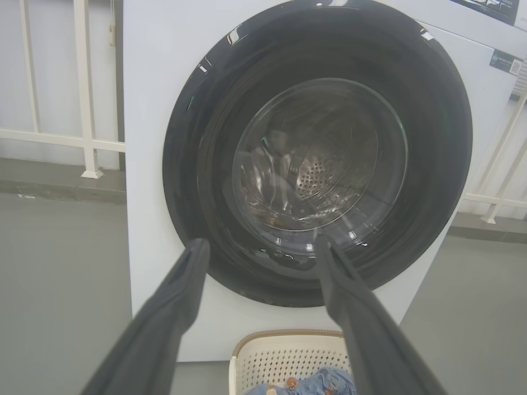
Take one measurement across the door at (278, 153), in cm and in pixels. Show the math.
Real span: about 45.5 cm
Opposite edges: (163, 153), (470, 153)
Apparent span = 470 - 163 = 307 px
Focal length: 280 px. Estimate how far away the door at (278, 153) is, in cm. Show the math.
Distance = focal length * real span / apparent span = 280 * 45.5 / 307 = 41.5 cm
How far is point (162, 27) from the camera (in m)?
0.321
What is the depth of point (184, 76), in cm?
34.6
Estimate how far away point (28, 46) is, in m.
0.900
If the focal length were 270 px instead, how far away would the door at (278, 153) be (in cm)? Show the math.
Distance = focal length * real span / apparent span = 270 * 45.5 / 307 = 40.0 cm
